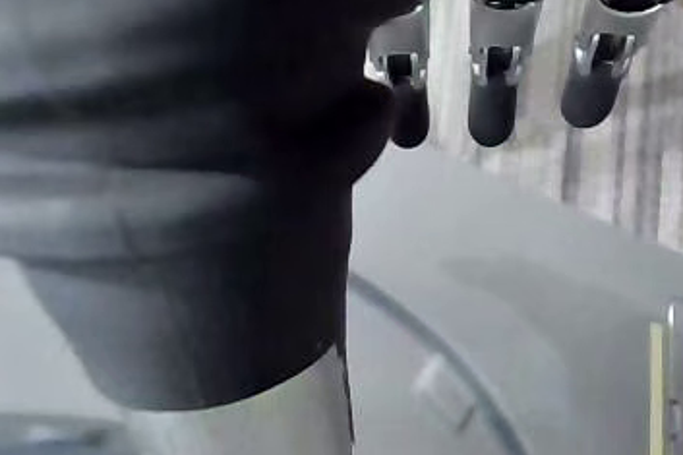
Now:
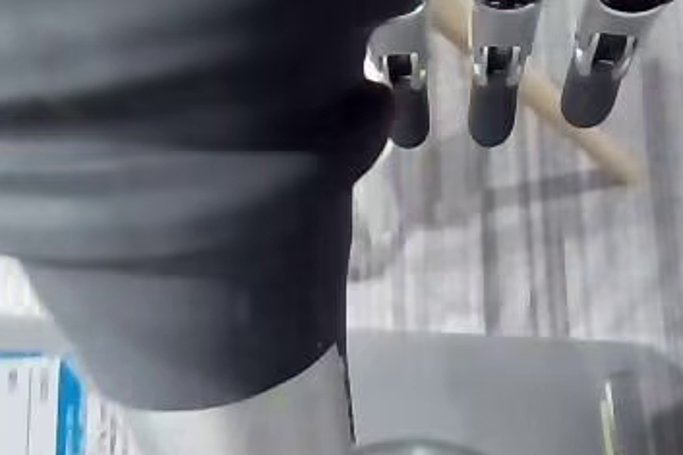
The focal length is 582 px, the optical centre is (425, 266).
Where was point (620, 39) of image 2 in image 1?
on the gripper
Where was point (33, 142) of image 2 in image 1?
on the gripper
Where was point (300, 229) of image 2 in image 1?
on the gripper
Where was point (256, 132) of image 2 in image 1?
on the gripper
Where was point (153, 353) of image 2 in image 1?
on the gripper
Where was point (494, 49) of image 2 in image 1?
on the gripper
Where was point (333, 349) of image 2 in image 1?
on the gripper
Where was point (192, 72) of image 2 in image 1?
on the gripper
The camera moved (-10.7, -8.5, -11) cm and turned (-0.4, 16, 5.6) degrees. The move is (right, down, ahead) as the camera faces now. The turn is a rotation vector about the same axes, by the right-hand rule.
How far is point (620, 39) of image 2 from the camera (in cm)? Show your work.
In image 1: it moves with the camera, so can't triangulate
Depth ~ 13.2 cm
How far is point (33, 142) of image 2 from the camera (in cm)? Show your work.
In image 1: it moves with the camera, so can't triangulate
Depth ~ 5.2 cm
